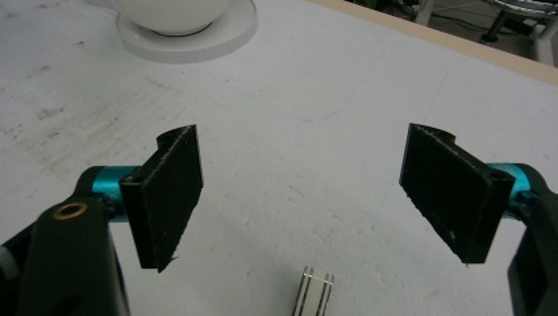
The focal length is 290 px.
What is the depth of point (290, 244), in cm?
19.1
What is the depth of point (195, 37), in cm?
31.6
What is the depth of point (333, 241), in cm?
19.2
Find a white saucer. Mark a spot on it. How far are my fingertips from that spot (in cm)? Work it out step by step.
Where the fingertips would meet: at (301, 174), depth ≈ 11.2 cm
White saucer: at (212, 42), depth ≈ 31.0 cm
Ahead = object depth - fingertip depth = 31.0 - 11.2 = 19.8 cm
Right of the fingertips ≈ -8.1 cm
Down from the fingertips ≈ -13.1 cm
Straight-line distance = √(ahead² + right² + down²) = √(19.8² + (-8.1)² + (-13.1)²) = 25.1 cm
